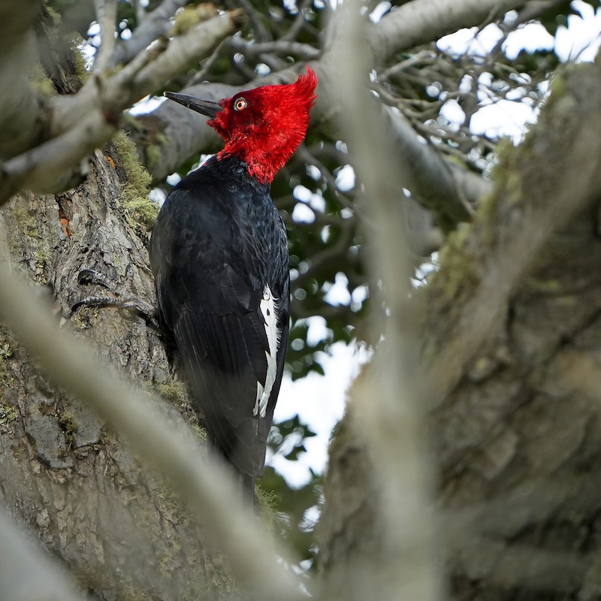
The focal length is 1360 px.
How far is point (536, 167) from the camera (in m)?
0.715
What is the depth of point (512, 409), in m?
0.715
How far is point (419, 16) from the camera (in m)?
1.338
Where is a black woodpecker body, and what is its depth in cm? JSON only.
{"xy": [234, 267], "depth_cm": 121.9}
